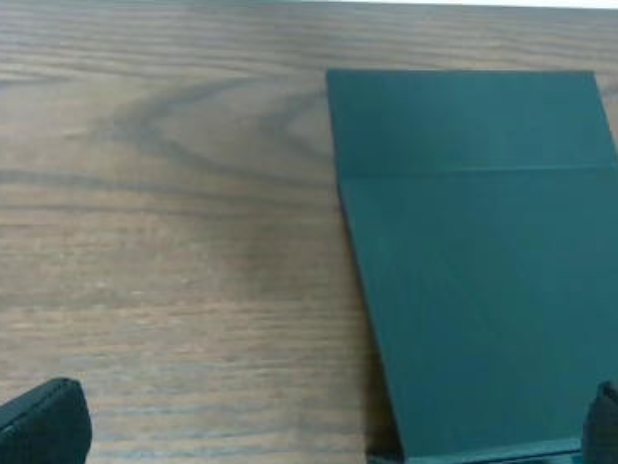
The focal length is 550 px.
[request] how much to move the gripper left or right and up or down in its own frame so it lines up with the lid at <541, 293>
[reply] 111 millimeters right; 90 millimeters down
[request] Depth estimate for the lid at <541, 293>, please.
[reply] 287 millimeters
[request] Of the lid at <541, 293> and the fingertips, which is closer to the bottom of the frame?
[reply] the fingertips
